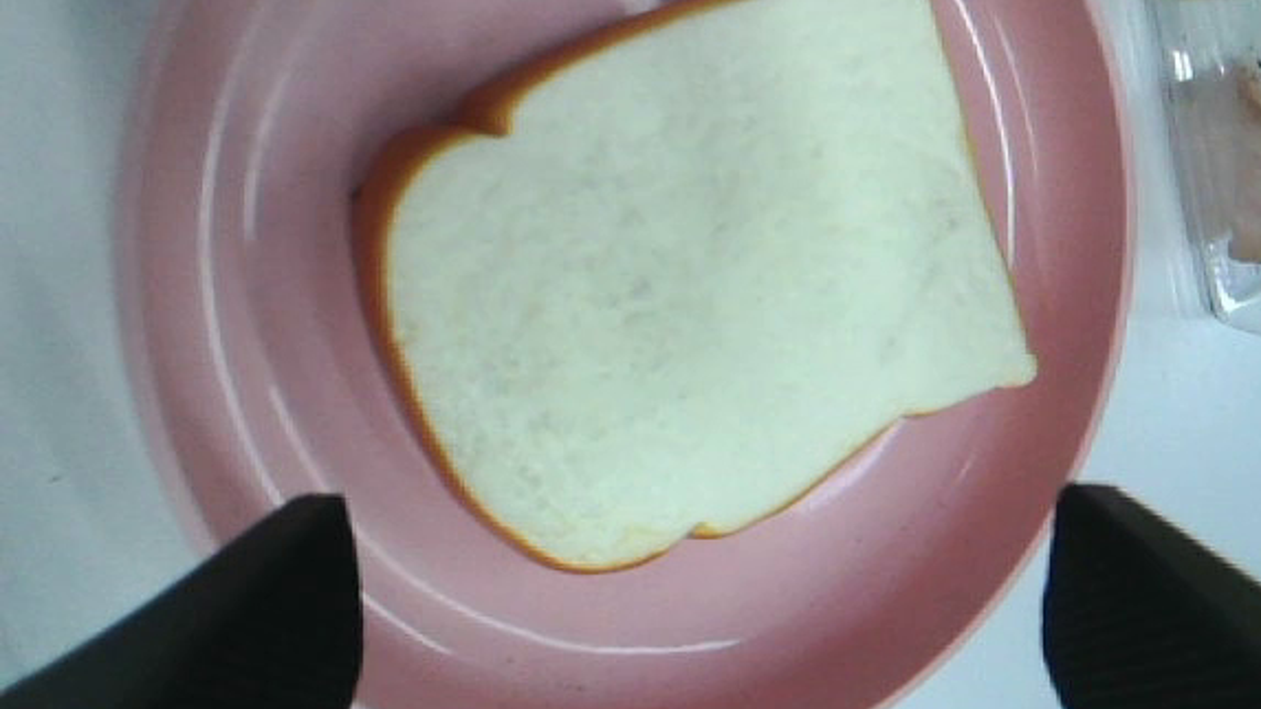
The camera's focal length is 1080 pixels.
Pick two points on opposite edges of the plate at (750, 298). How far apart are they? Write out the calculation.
Physical span ≈ 20.9 cm
Opposite edges: (126, 298), (1125, 298)
Span in the image = 1125 − 126 = 999 px
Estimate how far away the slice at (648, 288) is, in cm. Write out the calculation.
Physical span ≈ 12.7 cm
Opposite edges: (404, 394), (966, 152)
Span in the image = √((966 − 404)² + (394 − 152)²) = 612 px
Depth = focal length × physical span / span in the image = 1080 × 12.7 / 612 = 22.4 cm
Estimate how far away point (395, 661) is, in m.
0.204
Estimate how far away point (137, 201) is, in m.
0.170
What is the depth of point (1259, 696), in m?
0.081
